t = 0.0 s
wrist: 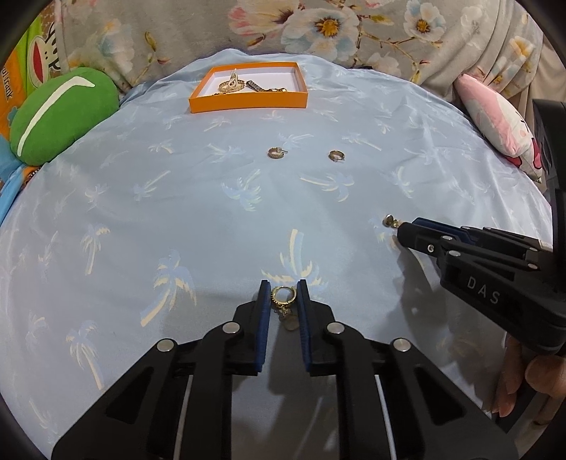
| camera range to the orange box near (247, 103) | 13 inches. |
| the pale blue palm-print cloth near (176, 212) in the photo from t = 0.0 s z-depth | 7 inches. |
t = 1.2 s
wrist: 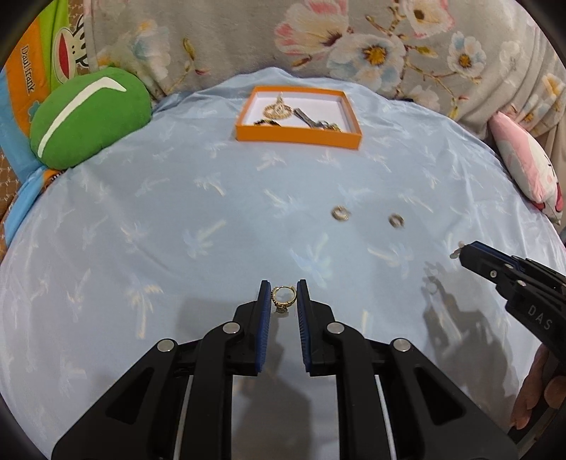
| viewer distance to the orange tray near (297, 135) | 13 inches. |
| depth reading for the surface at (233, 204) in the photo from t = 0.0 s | 7 inches. |
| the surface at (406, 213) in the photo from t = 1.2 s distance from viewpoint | 9 inches. |
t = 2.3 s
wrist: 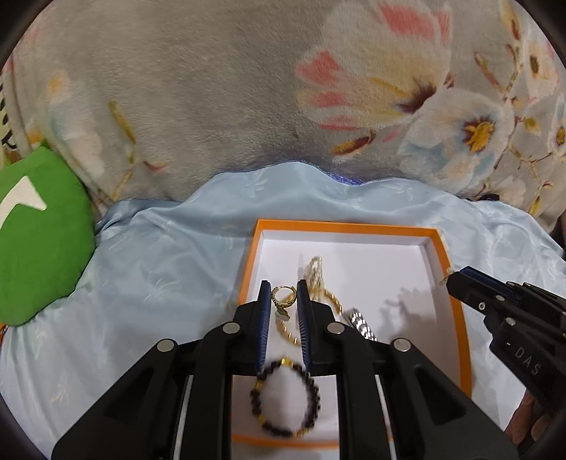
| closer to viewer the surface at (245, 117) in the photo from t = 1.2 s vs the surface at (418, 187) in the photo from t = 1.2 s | The surface at (418, 187) in the photo from t = 1.2 s. |
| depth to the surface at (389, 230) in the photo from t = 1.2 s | 8 inches. |
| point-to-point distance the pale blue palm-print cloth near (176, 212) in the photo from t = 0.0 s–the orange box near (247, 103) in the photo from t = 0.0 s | 10 inches. |
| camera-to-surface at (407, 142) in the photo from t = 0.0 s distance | 11 inches. |
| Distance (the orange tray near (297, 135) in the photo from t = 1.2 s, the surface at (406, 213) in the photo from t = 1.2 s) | 8 inches. |
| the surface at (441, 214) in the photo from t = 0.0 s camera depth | 7 inches. |
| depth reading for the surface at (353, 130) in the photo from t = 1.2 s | 14 inches. |
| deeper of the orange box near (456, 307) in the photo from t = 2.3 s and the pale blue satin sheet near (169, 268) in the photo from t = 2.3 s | The pale blue satin sheet. |
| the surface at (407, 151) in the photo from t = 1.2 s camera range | 14 inches. |
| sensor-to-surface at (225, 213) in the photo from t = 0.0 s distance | 7 inches. |
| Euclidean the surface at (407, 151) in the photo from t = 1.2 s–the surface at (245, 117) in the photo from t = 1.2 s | 12 inches. |
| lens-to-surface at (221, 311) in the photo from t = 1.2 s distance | 6 inches. |
